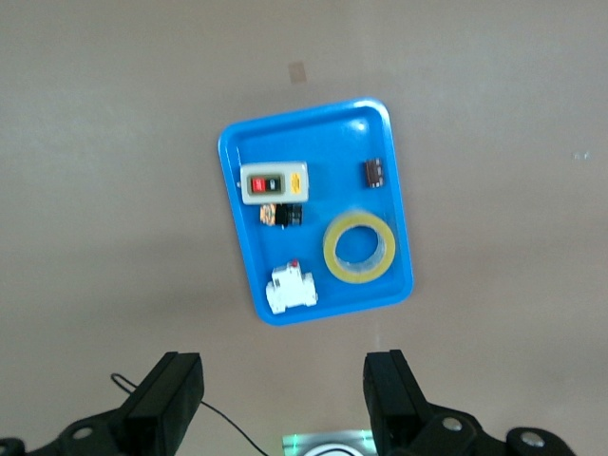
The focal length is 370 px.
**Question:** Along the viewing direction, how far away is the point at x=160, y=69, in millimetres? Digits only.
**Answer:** 544

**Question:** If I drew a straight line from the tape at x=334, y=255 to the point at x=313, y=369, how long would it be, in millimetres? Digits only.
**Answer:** 225

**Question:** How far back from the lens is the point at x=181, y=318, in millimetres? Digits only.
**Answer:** 626

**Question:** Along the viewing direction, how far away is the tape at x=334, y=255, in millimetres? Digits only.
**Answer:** 573

